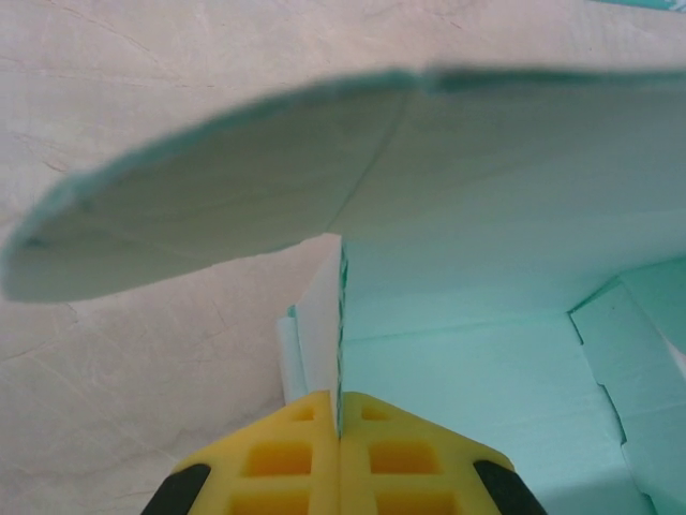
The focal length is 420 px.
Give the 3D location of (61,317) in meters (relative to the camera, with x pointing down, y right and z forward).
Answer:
(0.025, -0.119, 0.181)

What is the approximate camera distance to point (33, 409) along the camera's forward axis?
0.164m

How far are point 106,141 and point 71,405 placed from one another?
135mm

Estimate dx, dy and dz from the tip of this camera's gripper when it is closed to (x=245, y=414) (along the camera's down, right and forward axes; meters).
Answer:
(0.029, -0.039, 0.081)

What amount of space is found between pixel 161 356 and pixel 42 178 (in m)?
0.113

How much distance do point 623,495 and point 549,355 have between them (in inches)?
2.53

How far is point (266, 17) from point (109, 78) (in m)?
0.112

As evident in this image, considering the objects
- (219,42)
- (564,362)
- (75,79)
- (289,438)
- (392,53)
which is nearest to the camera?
(289,438)

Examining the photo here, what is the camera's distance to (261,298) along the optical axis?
7.77 inches

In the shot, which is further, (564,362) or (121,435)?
(564,362)

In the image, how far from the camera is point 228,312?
19.2cm

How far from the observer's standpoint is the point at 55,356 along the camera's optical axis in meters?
0.173

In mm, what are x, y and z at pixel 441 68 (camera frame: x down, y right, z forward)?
(-132, 72, 290)

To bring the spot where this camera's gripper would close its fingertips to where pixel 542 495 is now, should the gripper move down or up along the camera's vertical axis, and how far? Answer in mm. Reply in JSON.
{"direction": "down", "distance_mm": 67}

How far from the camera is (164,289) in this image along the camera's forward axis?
0.631ft

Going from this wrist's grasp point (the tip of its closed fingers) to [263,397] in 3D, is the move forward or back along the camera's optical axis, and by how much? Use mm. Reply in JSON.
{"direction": "forward", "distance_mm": 85}

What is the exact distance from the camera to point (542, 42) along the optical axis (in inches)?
12.63

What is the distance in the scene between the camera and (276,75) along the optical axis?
26.3 cm

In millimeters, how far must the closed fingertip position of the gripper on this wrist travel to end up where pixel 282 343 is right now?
97

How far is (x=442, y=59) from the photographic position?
295 mm

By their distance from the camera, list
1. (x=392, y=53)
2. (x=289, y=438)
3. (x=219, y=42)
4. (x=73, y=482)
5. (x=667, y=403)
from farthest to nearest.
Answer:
(x=392, y=53) > (x=219, y=42) > (x=667, y=403) > (x=73, y=482) > (x=289, y=438)

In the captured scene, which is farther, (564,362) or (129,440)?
(564,362)

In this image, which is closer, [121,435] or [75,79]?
[121,435]

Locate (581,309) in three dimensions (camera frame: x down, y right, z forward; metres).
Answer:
(0.026, 0.124, 0.212)

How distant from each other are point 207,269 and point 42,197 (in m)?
0.090

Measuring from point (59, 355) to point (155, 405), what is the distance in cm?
4.6

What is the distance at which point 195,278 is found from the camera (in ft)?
0.647
